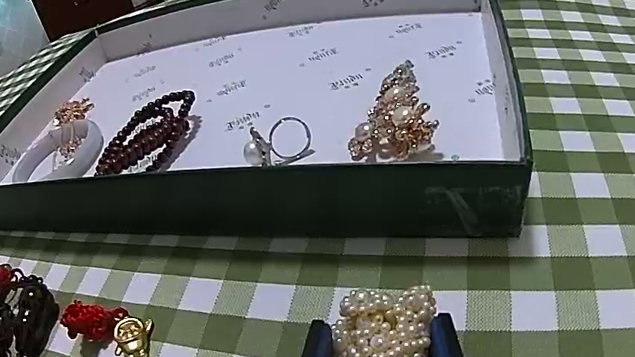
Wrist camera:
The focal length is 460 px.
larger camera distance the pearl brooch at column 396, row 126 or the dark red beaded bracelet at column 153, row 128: the dark red beaded bracelet
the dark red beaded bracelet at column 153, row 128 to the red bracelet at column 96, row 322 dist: 13.0 centimeters
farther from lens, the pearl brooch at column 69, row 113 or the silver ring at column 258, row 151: the pearl brooch
